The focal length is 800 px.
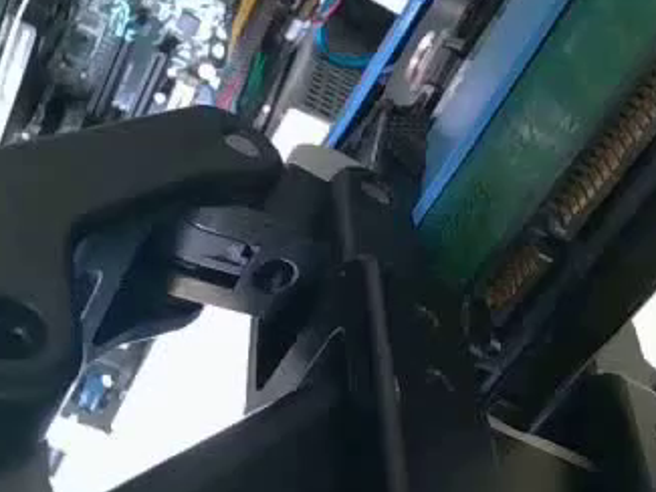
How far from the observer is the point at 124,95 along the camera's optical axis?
0.470 m

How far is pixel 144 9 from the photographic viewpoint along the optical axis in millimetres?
442

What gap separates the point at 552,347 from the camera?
10.7 centimetres

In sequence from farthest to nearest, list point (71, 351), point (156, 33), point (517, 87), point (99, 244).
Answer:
1. point (156, 33)
2. point (517, 87)
3. point (99, 244)
4. point (71, 351)

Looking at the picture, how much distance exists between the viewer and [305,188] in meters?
0.115

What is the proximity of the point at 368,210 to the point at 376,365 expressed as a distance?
3.4 centimetres

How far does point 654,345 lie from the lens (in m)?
0.570

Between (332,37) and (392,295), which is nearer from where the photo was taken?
(392,295)

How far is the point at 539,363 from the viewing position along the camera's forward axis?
0.356 feet

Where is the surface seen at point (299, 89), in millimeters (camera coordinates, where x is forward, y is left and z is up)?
(327, 11, 64)

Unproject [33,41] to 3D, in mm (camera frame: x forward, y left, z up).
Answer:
(384, 136, 95)

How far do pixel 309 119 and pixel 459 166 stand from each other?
0.653 feet

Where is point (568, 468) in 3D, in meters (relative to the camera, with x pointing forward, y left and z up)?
(0.090, -0.028, -0.026)

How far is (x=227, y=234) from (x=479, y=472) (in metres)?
0.047

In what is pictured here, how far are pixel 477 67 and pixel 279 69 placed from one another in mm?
305

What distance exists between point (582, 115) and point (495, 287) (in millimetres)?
26

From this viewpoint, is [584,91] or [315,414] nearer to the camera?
[315,414]

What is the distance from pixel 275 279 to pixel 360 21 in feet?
0.959

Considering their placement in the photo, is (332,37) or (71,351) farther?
(332,37)

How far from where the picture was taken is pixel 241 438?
0.245 ft

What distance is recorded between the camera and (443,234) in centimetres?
12.0

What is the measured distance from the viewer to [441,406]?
7.8 cm

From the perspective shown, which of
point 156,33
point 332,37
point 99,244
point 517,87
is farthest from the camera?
point 156,33
